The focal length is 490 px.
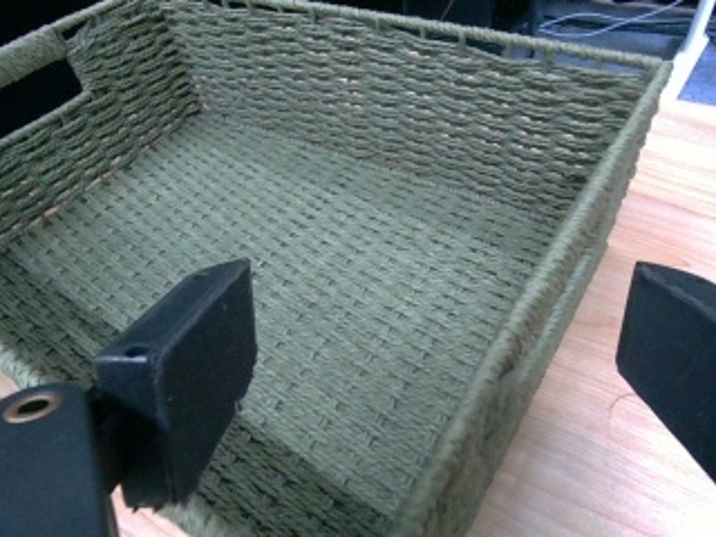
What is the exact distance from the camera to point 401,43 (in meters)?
0.292

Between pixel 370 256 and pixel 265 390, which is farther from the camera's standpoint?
pixel 370 256

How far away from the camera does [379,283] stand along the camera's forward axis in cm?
30.1

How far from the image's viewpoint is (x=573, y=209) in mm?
162

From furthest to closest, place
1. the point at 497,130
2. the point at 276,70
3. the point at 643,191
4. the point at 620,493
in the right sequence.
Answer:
the point at 276,70, the point at 643,191, the point at 497,130, the point at 620,493

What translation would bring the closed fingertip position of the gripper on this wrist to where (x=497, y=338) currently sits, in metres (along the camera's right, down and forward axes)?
(0.024, 0.013, 0.023)

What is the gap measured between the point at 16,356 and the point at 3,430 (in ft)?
0.363

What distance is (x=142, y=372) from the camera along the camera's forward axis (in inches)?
2.56

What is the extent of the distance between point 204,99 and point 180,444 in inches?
17.21

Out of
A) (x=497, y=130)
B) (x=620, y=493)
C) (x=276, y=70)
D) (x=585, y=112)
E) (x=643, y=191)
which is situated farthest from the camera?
(x=276, y=70)

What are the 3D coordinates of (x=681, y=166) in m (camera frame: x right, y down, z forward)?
(0.234, -0.074, 0.336)

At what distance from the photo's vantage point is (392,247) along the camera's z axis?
0.320 meters

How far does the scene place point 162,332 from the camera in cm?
7.1

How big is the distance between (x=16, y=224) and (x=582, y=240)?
15.34 inches

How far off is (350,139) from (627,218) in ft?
0.671

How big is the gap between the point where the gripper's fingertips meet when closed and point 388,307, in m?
0.176

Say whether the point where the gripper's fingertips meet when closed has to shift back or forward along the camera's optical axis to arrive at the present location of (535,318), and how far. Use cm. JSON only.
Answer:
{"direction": "forward", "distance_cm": 3.2}

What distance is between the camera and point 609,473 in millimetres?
212

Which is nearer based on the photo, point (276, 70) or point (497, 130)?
point (497, 130)

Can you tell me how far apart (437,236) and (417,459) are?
0.479 ft

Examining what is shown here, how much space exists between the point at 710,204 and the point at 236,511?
33.9 cm

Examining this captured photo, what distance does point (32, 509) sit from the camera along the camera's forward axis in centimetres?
4.8

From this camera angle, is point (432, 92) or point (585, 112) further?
point (432, 92)

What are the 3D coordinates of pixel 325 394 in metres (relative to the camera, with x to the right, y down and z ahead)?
(-0.017, 0.066, 0.256)

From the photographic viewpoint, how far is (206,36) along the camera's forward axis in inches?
15.45

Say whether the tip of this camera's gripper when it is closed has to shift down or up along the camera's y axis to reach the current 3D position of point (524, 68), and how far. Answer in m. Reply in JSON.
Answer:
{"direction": "up", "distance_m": 0.115}

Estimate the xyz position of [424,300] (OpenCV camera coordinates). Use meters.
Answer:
(0.039, 0.019, 0.286)
